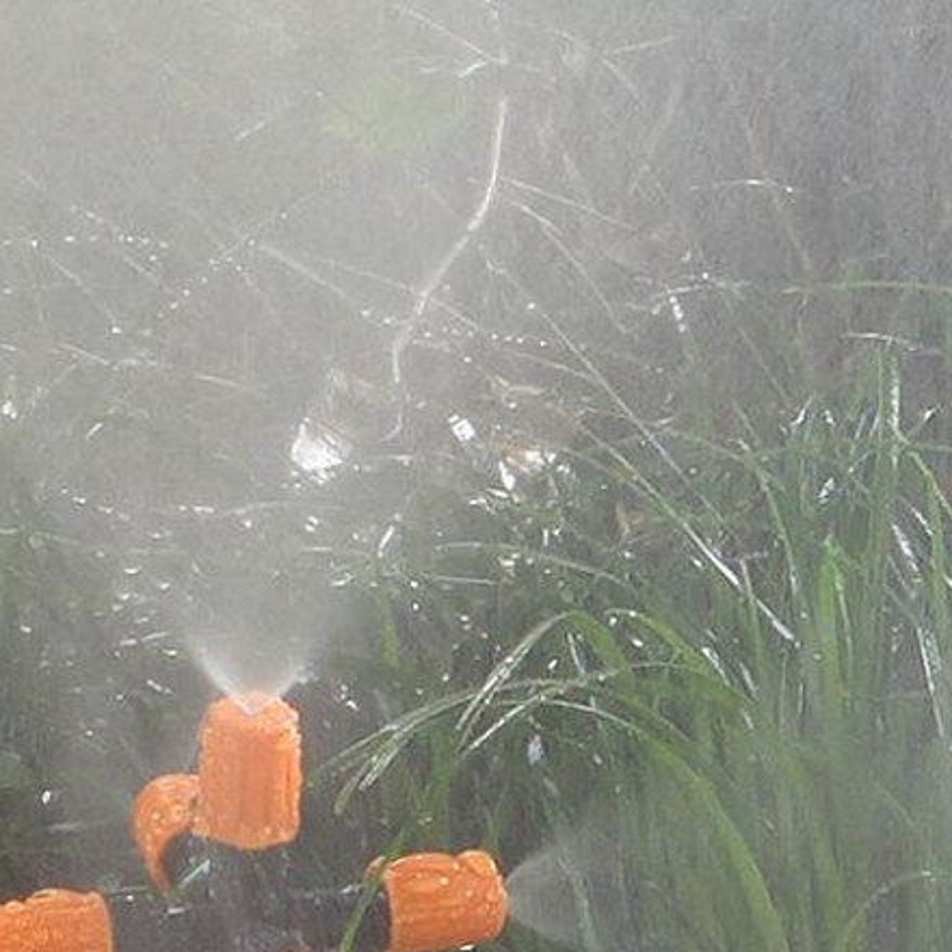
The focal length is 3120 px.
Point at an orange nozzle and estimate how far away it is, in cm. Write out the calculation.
Pixel: (249, 773)
Opposite edges: (245, 851), (254, 695)
Size in the image = √((254 − 245)² + (851 − 695)²) = 156 px
Actual size ≈ 2.3 cm
Distance from the camera = focal length × actual size ÷ size in the image = 3120 × 2.3 ÷ 156 = 46.0 cm
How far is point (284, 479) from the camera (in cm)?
64.3
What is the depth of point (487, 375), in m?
0.67
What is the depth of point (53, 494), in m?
0.64
